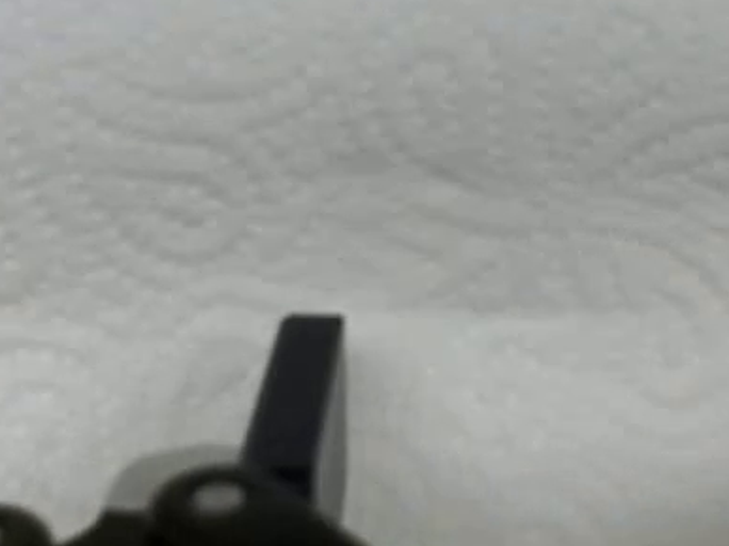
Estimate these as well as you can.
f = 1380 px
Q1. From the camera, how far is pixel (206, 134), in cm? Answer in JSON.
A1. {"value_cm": 21.1}

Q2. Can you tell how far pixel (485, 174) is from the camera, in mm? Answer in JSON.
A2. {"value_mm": 214}

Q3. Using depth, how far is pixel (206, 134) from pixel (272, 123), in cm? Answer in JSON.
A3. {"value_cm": 1.0}

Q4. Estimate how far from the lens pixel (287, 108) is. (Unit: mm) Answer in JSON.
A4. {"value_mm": 210}

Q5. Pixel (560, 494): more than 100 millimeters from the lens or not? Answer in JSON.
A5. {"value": true}

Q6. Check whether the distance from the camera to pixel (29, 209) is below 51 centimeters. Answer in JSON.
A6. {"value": true}

